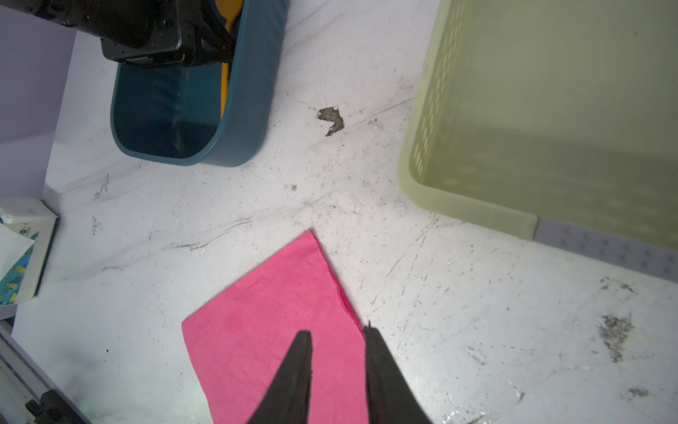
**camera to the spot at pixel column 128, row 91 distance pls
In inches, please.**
10.1 in

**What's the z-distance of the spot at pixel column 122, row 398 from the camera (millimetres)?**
308 mm

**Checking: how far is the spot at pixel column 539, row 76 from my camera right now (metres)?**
0.174 m

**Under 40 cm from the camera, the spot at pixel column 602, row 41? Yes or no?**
yes

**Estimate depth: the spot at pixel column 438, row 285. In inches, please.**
7.5 in

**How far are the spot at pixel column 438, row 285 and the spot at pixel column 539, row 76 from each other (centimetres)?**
16.3 cm

